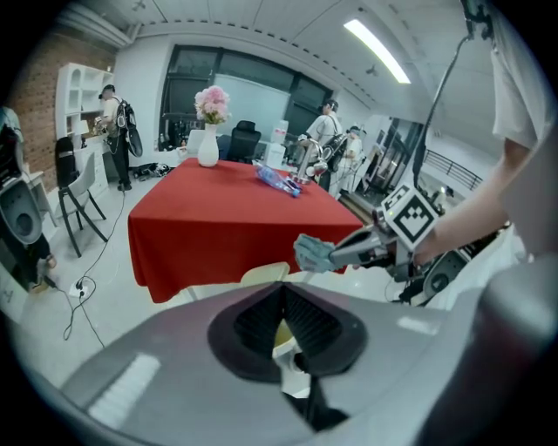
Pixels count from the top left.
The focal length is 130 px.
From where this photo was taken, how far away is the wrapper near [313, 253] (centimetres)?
Approx. 25.9 cm.
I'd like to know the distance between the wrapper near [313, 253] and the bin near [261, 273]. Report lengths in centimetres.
Approx. 25.0 cm.
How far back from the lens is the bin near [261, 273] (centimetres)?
Approx. 43.1 cm.
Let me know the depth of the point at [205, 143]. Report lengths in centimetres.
Approx. 51.8 cm.
